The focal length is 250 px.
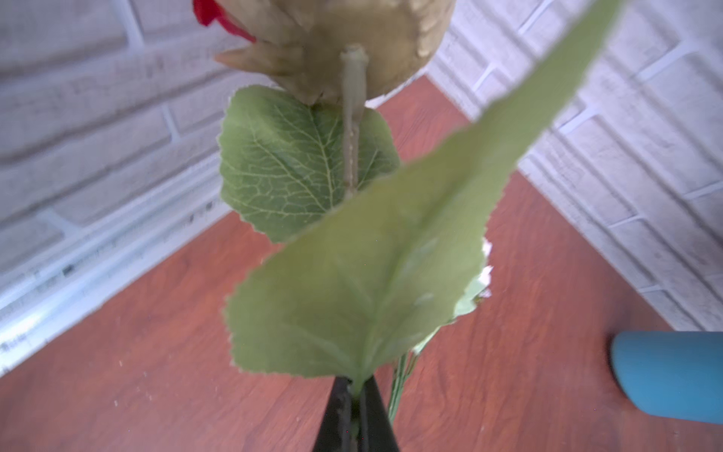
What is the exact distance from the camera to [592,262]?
0.430 meters

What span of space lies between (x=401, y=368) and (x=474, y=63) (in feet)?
1.491

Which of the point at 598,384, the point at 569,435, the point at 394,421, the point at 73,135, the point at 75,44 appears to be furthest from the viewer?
the point at 598,384

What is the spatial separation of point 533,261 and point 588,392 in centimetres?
16.8

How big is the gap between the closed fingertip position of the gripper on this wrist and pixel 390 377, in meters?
0.181

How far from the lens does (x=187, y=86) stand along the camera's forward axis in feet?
0.720

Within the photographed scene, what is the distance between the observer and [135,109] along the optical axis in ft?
0.655

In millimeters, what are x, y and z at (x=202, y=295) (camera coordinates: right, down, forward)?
(-134, 49, 223)

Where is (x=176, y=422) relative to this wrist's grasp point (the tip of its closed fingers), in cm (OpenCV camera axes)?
(-13.4, 8.0, 9.6)

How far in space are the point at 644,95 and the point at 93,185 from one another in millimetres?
625

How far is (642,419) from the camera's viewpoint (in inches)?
13.76

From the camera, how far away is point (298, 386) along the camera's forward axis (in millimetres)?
224

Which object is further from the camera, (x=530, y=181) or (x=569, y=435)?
(x=530, y=181)

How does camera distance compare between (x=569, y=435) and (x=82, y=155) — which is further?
(x=569, y=435)

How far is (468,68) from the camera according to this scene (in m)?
0.432

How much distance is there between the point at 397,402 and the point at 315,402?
76 mm

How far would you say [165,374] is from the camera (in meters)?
0.197

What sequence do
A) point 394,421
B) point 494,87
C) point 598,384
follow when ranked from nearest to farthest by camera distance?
point 394,421
point 598,384
point 494,87

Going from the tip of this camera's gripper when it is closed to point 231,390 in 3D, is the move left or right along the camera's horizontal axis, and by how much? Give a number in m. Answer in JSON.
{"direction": "left", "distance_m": 0.101}

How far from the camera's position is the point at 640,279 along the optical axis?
1.482ft

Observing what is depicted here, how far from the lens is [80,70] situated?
0.515ft

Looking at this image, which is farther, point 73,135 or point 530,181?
point 530,181

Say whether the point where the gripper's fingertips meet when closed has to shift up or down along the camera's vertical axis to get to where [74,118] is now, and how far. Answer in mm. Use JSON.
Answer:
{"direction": "up", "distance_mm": 126}

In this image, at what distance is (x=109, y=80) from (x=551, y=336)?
1.703 feet

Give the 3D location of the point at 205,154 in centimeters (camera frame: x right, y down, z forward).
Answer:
(-17.7, -8.9, 29.8)

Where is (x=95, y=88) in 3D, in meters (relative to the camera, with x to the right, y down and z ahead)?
(-0.174, -0.092, 0.169)
